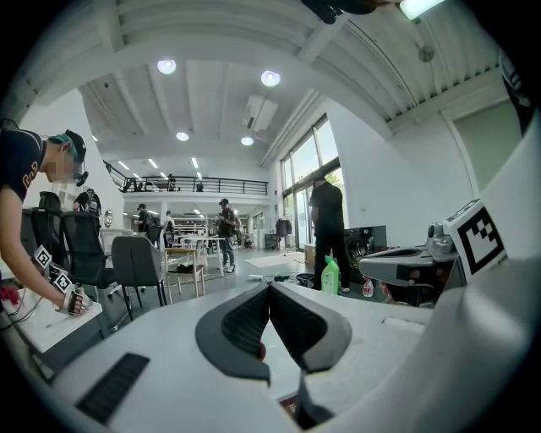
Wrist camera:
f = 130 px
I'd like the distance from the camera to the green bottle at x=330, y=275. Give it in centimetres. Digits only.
55.8
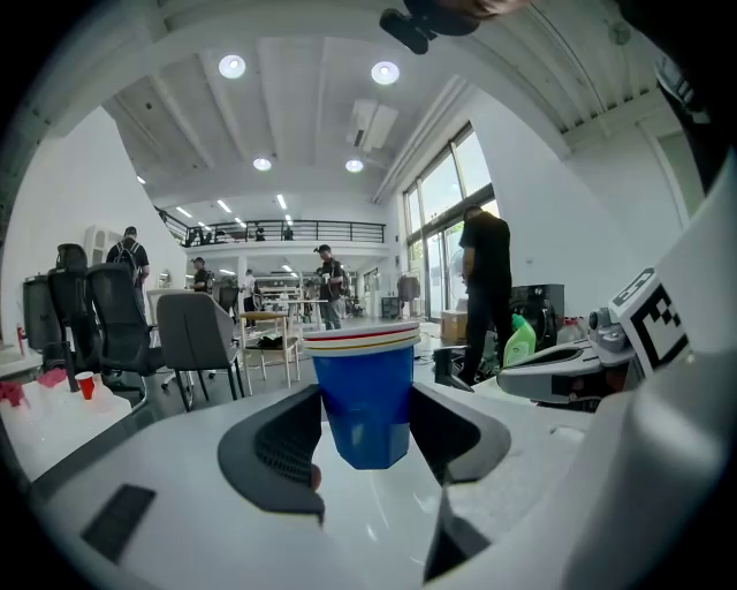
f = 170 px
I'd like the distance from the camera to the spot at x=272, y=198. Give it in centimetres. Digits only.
536.4
